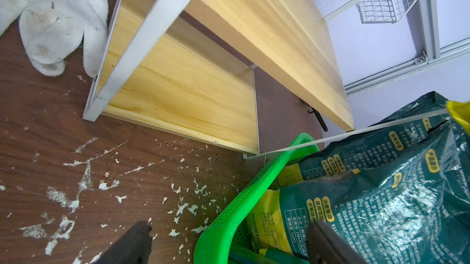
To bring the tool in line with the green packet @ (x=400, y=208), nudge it right.
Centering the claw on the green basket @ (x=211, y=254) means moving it 2 centimetres left and 12 centimetres down.
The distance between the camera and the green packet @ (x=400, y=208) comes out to 23 centimetres.
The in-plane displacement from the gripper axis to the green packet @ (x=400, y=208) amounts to 20 centimetres right and 10 centimetres down.
